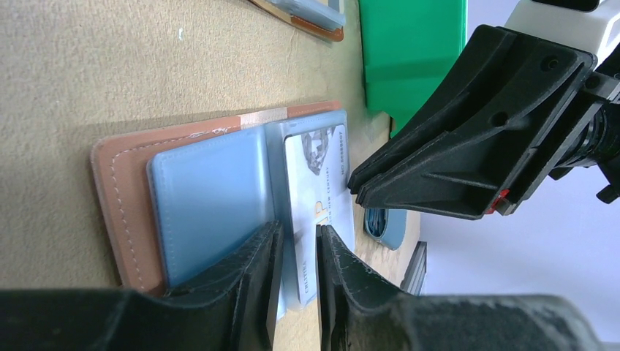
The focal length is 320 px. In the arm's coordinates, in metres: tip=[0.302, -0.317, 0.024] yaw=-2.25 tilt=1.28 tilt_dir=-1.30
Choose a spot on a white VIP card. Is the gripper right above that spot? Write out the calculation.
White VIP card: at (315, 149)
Going straight down, the gripper lands at: (295, 229)
Gap right in the picture ≈ 0.008 m
Gap up in the picture ≈ 0.039 m
Picture right, in the arm's axes = (cos(yaw), sin(yaw)) = (cos(-2.25), sin(-2.25)) = (-0.628, -0.778)
Picture up, in the arm's axes = (-sin(yaw), cos(yaw)) = (0.778, -0.628)
Move = gap right × picture right + gap up × picture up = 0.008 × (-0.628, -0.778) + 0.039 × (0.778, -0.628) = (0.025, -0.031) m
New position = tip + move = (0.302, -0.317) + (0.025, -0.031) = (0.327, -0.348) m
Length of the move = √(0.025² + (-0.031)²) = 0.040 m
Lined up (within 0.02 m)? 0.040 ≥ 0.02, so no
